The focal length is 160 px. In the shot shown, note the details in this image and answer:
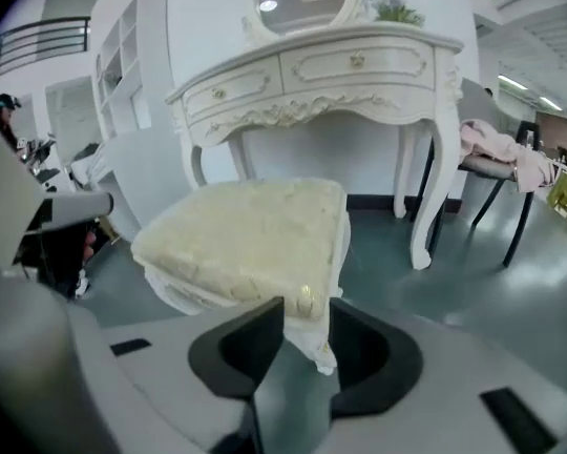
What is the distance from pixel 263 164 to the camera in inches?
38.22

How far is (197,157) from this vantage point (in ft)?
2.046

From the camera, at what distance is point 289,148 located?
0.856 meters

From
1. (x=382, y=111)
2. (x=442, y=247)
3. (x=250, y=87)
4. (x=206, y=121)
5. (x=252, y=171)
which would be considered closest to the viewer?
(x=382, y=111)

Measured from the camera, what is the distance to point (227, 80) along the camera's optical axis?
0.370 m

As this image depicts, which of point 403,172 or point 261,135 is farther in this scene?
point 261,135

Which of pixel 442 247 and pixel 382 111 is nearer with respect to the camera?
pixel 382 111

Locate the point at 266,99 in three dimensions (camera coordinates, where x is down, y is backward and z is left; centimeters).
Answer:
(-37.4, -39.1, 6.2)

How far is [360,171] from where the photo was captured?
31.46 inches

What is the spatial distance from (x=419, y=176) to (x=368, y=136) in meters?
0.358

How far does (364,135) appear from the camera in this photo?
675 mm

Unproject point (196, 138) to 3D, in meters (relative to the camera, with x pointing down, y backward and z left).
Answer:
(-0.327, -0.521, 0.335)

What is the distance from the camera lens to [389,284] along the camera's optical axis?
0.588 meters

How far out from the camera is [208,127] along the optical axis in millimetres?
481

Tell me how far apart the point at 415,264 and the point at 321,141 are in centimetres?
77.3

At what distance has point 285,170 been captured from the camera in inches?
37.47

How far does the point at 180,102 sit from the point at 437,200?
956 mm

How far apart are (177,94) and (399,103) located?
0.719 meters

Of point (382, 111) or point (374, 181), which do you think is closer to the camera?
point (382, 111)

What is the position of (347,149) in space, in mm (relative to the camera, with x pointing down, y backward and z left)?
(-419, -755, -337)

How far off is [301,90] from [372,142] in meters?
0.542

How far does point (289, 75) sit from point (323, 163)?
56.4cm

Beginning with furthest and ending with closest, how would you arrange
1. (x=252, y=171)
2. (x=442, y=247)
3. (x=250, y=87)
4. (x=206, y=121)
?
(x=252, y=171), (x=442, y=247), (x=206, y=121), (x=250, y=87)
